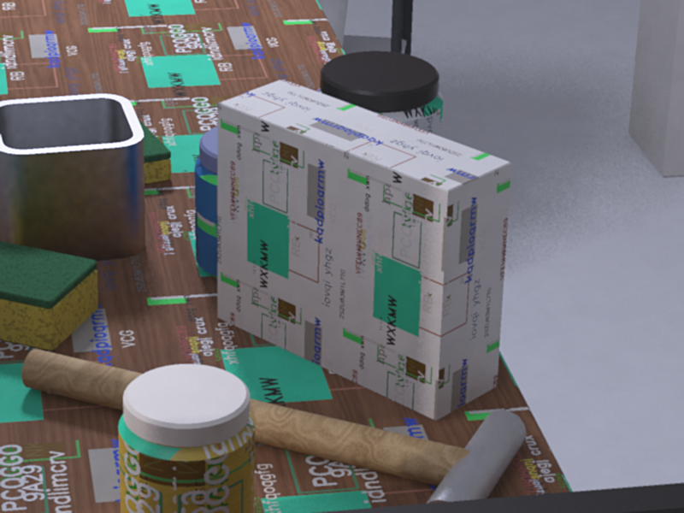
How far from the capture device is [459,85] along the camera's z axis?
4.053 meters

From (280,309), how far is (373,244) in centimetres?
10.8

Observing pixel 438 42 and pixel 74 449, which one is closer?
pixel 74 449

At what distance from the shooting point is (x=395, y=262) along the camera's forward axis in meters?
1.282

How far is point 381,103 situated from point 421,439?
10.20 inches

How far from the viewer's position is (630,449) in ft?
9.354

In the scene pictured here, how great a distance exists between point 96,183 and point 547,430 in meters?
1.525

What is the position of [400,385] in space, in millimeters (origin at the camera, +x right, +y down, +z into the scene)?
(37, 81, 1314)

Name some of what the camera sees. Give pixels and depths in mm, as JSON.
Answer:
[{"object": "jar", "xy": [186, 443], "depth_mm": 1099}, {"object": "box", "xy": [362, 244], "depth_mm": 1297}]

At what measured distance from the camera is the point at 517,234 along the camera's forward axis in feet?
11.336

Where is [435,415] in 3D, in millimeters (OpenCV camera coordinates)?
(58, 99, 1300)

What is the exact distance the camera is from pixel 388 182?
4.147ft

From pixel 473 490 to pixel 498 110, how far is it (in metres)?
2.792

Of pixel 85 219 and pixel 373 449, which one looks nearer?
pixel 373 449

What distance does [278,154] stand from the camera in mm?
1324

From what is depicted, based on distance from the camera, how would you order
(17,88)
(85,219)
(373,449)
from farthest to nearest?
1. (17,88)
2. (85,219)
3. (373,449)

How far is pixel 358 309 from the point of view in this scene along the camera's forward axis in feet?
4.325

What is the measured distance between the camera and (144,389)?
1.127m
